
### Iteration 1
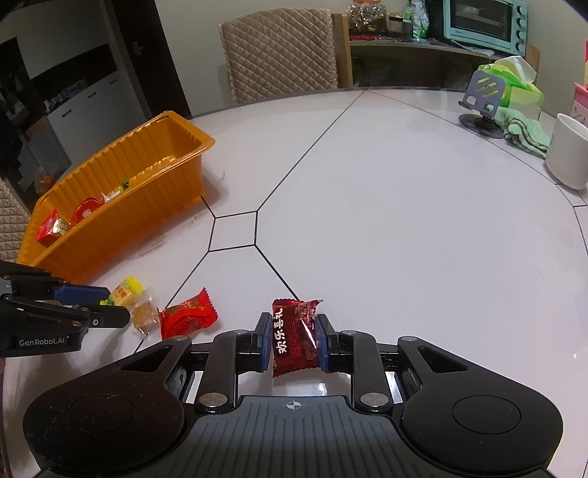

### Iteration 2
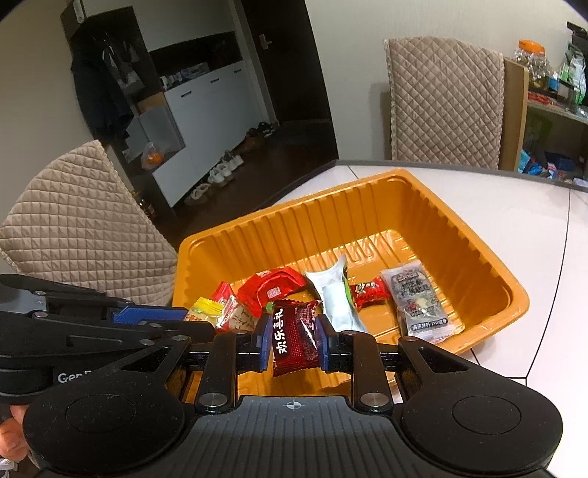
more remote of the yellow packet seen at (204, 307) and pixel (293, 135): pixel (293, 135)
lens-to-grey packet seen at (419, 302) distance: 220 mm
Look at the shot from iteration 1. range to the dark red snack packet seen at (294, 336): 131 mm
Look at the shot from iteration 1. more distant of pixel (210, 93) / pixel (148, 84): pixel (148, 84)
